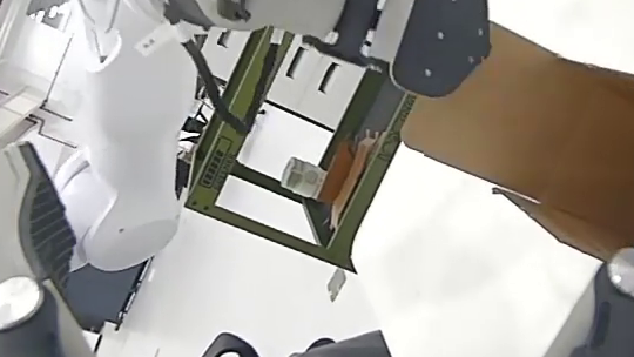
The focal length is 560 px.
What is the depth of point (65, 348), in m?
0.07
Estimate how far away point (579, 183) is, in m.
0.31
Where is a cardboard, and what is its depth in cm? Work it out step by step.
Location: (594, 150)
Edge pixels: (528, 213), (611, 70)
Apparent size = √((611 − 528)² + (213 − 70)²) = 165 px
Actual size ≈ 9.0 cm
Distance = focal length × actual size / apparent size = 560 × 9.0 / 165 = 30.5 cm
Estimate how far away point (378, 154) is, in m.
1.13
